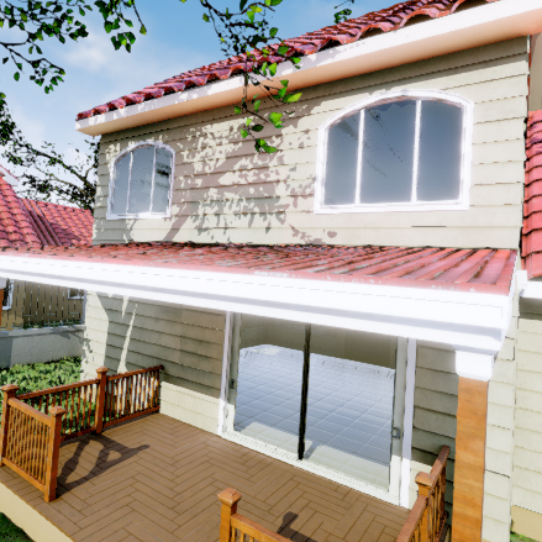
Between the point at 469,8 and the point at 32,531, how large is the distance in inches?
304

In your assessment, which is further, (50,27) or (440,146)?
(50,27)

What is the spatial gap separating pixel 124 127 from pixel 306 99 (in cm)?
434

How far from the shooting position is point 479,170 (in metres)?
4.92

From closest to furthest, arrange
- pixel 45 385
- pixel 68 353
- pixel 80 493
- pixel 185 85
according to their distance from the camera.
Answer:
1. pixel 80 493
2. pixel 185 85
3. pixel 45 385
4. pixel 68 353

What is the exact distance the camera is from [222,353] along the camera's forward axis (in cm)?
673

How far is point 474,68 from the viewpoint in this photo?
196 inches

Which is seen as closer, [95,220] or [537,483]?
[537,483]

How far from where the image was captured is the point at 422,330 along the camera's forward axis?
7.33 ft

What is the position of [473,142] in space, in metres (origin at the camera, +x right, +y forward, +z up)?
(2.41, 4.95, 1.56)

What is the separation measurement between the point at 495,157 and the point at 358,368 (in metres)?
8.99

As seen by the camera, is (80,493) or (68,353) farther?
(68,353)

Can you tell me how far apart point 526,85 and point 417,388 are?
148 inches

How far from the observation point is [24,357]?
1075 cm

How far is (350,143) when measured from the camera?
5784 millimetres

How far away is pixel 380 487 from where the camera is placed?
18.1ft

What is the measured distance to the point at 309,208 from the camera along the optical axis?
6.01 meters

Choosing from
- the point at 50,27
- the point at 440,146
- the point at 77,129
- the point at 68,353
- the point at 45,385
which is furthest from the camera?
the point at 68,353

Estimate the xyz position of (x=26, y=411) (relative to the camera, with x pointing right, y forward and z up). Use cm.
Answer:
(-305, 473, -174)

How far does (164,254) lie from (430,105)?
12.9ft

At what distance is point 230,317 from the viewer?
21.9 ft

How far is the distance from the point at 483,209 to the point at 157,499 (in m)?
5.17

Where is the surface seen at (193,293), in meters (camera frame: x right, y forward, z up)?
(-0.62, 3.07, -0.17)
